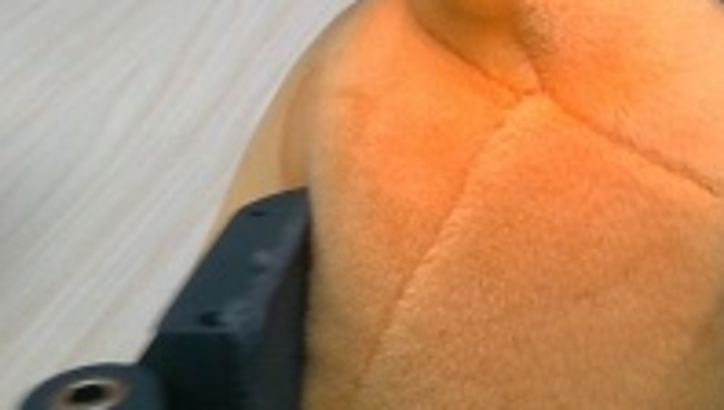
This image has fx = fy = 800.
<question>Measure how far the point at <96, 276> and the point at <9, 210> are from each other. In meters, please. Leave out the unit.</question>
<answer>0.065</answer>
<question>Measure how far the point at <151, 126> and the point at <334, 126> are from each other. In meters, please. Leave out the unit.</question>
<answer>0.269</answer>
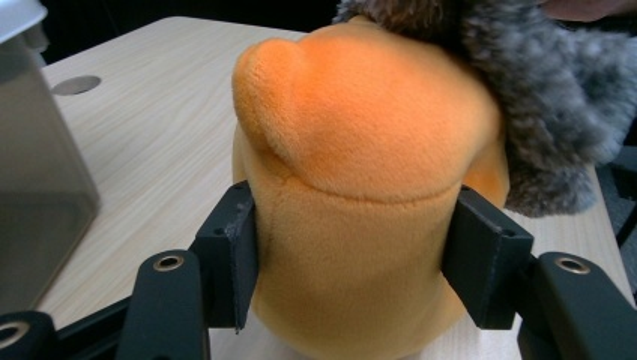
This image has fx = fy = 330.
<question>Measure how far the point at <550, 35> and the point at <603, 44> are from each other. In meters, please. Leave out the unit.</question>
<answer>0.019</answer>
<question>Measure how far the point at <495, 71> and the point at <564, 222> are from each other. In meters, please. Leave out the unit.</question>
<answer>0.177</answer>
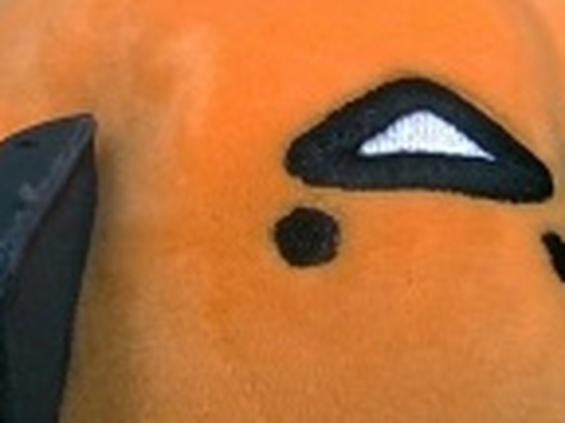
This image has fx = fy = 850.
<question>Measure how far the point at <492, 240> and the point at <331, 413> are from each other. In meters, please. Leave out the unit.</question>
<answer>0.023</answer>
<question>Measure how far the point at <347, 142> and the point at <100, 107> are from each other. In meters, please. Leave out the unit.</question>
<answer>0.028</answer>
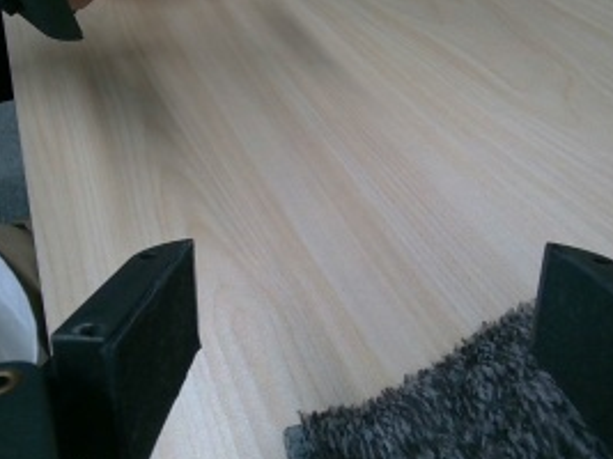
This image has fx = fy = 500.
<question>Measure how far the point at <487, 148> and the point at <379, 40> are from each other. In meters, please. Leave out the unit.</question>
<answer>0.102</answer>
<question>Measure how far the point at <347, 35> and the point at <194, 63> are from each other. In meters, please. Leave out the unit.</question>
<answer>0.092</answer>
